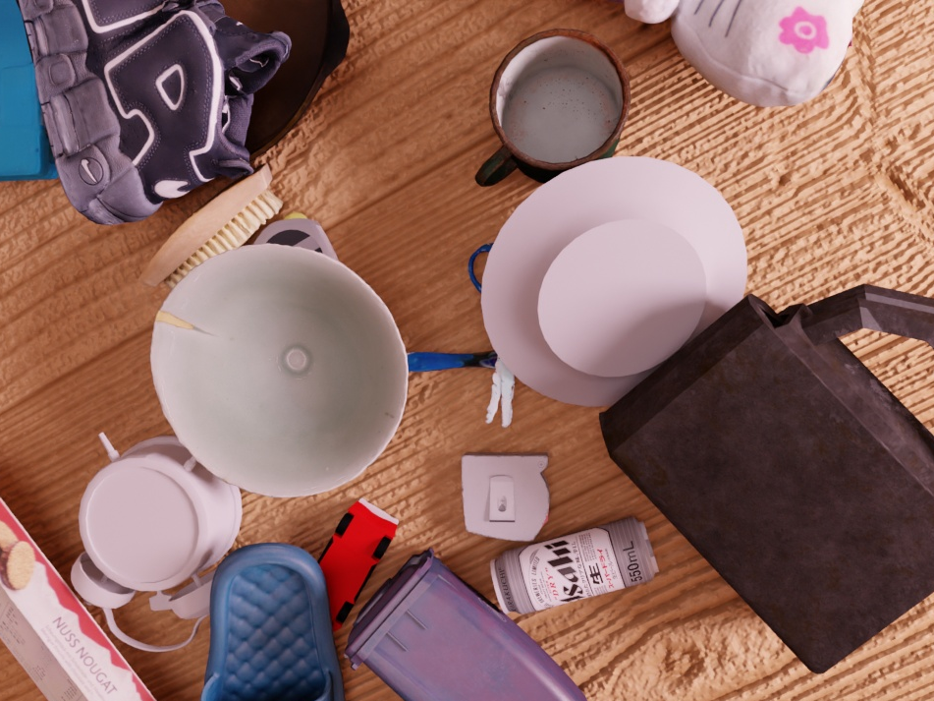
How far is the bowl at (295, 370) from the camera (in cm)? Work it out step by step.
Edges: (152, 370), (408, 370)
Actual size ≈ 17.7 cm
Size in the image = 408 − 152 = 256 px
Focal length ≈ 900 px
Distance = focal length × actual size ÷ size in the image = 900 × 17.7 ÷ 256 = 62.2 cm
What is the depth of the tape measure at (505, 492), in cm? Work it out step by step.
Edges: (462, 497), (549, 497)
Actual size ≈ 6.1 cm
Size in the image = 549 − 462 = 87 px
Distance = focal length × actual size ÷ size in the image = 900 × 6.1 ÷ 87 = 63.1 cm
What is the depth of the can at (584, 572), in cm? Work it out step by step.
Edges: (494, 588), (651, 545)
Actual size ≈ 11.0 cm
Size in the image = √((651 − 494)² + (588 − 545)²) = 163 px
Distance = focal length × actual size ÷ size in the image = 900 × 11.0 ÷ 163 = 60.7 cm
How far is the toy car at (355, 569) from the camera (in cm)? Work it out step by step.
Edges: (397, 519), (333, 629)
Actual size ≈ 9.1 cm
Size in the image = √((397 − 333)² + (629 − 519)²) = 127 px
Distance = focal length × actual size ÷ size in the image = 900 × 9.1 ÷ 127 = 64.5 cm
